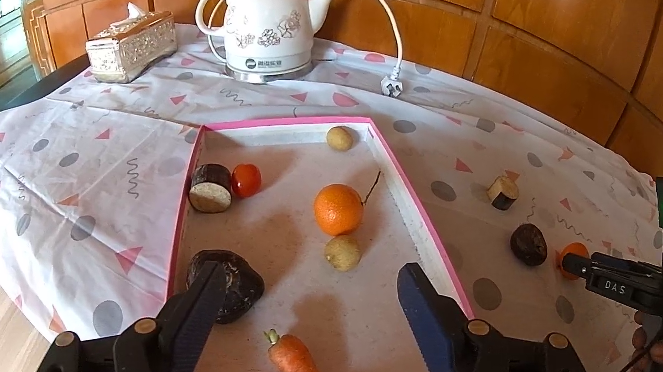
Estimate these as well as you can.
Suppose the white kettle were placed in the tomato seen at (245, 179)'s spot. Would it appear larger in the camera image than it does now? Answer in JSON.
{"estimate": "yes"}
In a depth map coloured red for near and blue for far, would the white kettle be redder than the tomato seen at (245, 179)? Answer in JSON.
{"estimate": "no"}
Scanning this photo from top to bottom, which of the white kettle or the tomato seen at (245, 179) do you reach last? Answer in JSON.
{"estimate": "the tomato"}
